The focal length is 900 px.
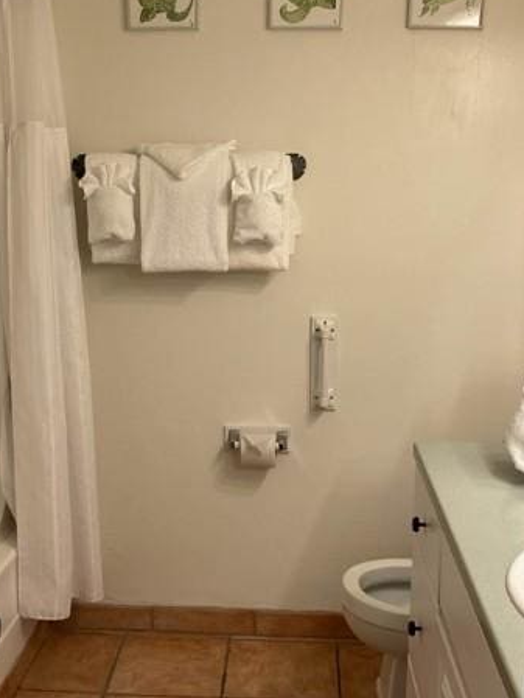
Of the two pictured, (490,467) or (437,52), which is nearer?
(490,467)

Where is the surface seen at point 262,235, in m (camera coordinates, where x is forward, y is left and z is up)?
(2.52, 0.00, 0.32)

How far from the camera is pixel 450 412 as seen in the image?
9.05 feet

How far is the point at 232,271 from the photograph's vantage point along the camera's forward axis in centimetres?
268

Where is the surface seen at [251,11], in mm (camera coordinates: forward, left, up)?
(2561, 32, 970)

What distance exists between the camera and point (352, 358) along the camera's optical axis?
2740 mm

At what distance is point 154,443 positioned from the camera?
282 cm

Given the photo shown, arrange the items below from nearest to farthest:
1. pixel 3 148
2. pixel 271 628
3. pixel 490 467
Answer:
pixel 490 467, pixel 3 148, pixel 271 628

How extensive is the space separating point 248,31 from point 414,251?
80cm

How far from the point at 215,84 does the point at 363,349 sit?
2.95 feet

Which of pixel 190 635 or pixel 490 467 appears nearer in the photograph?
pixel 490 467

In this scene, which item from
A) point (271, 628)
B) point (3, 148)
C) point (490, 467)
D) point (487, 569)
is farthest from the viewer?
point (271, 628)

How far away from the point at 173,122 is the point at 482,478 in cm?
139

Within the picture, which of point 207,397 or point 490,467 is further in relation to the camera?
point 207,397

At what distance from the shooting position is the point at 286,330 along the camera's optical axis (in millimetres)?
2731

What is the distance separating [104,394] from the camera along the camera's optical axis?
2800mm

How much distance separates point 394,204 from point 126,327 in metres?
0.89

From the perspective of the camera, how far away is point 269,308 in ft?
8.92

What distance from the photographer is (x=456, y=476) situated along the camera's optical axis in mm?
1912

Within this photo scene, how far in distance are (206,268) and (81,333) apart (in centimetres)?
40

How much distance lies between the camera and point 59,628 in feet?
9.53

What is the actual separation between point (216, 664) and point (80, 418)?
88 cm

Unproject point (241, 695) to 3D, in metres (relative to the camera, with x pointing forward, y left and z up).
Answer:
(2.61, 0.06, -0.99)
